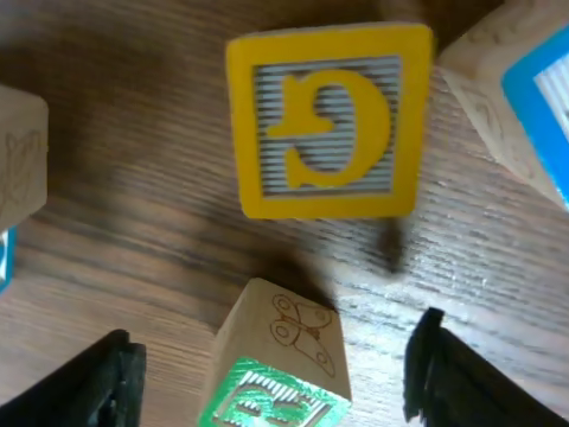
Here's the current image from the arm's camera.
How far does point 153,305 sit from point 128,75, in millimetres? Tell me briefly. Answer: In the real scene, point 128,75 and point 153,305 are separated by 70 millimeters, point to point.
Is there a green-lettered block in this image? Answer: Yes.
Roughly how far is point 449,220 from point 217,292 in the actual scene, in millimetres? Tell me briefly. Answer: The segment joining point 449,220 and point 217,292 has a length of 69 millimeters.
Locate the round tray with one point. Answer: This image doesn't seem to have a round tray in it.
